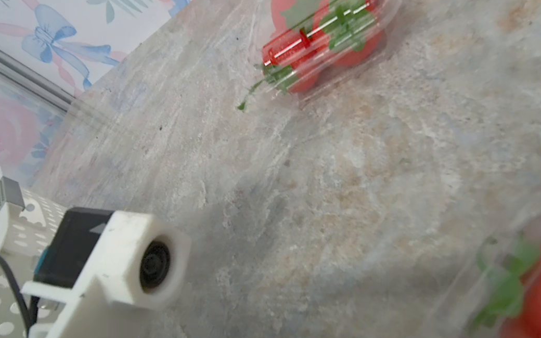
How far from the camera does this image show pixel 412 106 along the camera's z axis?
17.4 centimetres

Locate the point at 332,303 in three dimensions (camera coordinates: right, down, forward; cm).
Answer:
(2.8, 5.7, 15.3)

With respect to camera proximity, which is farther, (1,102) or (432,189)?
(1,102)

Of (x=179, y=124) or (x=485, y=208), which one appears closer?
(x=485, y=208)

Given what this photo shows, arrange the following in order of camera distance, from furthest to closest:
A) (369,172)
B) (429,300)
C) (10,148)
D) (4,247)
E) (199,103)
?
1. (10,148)
2. (199,103)
3. (4,247)
4. (369,172)
5. (429,300)

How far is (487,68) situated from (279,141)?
12.6cm

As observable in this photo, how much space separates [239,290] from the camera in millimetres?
196

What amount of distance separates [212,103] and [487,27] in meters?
0.226

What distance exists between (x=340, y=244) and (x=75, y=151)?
20.02 inches

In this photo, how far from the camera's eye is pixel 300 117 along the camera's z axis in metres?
0.230

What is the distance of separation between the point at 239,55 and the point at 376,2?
7.04 inches

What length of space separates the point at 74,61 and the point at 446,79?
716 mm

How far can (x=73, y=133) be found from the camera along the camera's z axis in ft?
2.016

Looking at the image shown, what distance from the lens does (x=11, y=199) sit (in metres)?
0.300

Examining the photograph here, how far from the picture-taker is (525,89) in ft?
0.452

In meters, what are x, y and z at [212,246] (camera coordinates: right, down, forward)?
(-0.037, 0.048, 0.230)

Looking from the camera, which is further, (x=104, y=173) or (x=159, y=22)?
(x=159, y=22)

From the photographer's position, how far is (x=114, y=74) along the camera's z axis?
0.613m

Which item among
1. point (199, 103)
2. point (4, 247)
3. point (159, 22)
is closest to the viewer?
point (4, 247)

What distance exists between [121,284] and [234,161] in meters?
0.147

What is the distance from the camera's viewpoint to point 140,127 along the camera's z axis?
0.420m

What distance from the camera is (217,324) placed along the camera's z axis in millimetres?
196

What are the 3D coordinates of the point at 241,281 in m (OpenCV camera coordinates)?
(-0.016, 0.060, 0.199)
